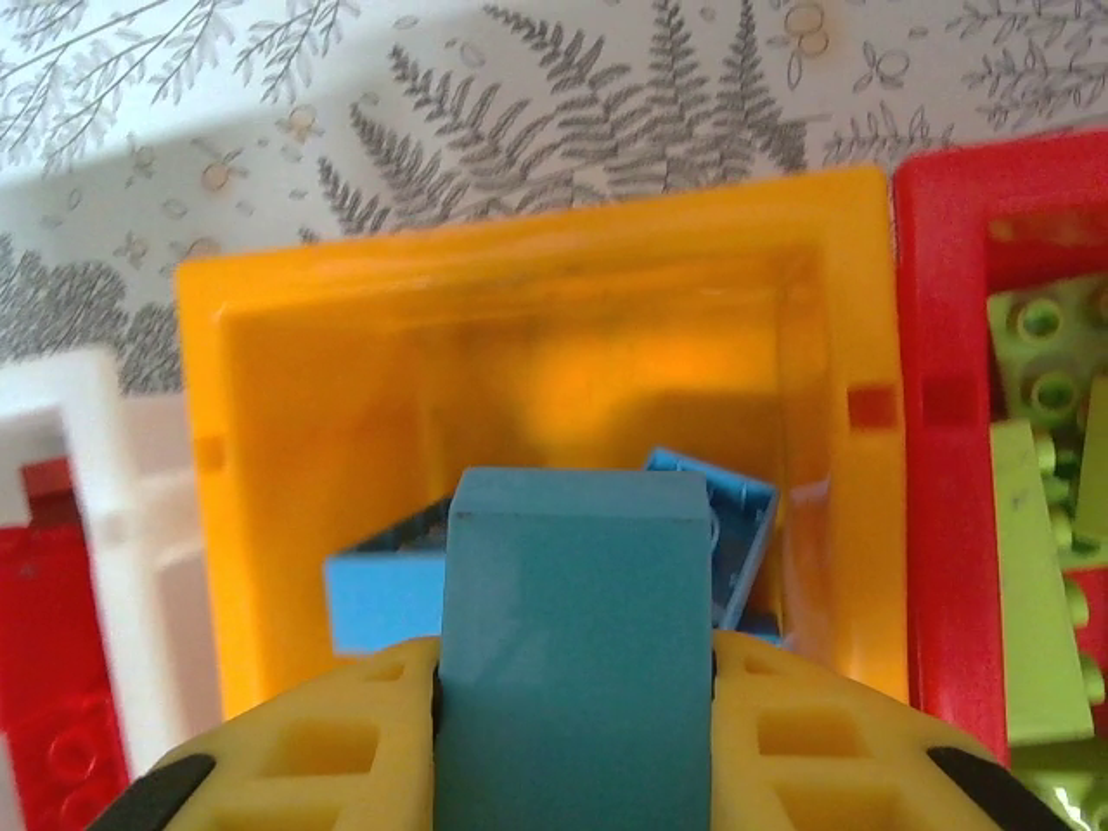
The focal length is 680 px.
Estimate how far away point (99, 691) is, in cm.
17.5
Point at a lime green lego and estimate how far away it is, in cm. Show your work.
Position in the image: (1044, 679)
Opposite edges: (1020, 419), (1051, 740)
Size in the image = √((1051 - 1020)² + (740 - 419)²) = 322 px
Real size ≈ 6.4 cm
Distance from the camera = focal length × real size / size in the image = 680 × 6.4 / 322 = 13.5 cm
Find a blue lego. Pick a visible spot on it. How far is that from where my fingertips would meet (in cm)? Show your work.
Where the fingertips would meet: pixel (567, 672), depth ≈ 9.3 cm
Blue lego: pixel (575, 662), depth ≈ 7.0 cm
Ahead = object depth - fingertip depth = 7.0 - 9.3 = -2.3 cm
Right of the fingertips ≈ 0.1 cm
Down from the fingertips ≈ -1.0 cm
Straight-line distance = √(ahead² + right² + down²) = √((-2.3)² + 0.1² + (-1.0)²) = 2.5 cm
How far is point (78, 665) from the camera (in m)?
0.172
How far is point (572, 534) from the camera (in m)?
0.072
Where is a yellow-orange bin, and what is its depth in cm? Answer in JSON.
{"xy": [717, 324], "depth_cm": 17.1}
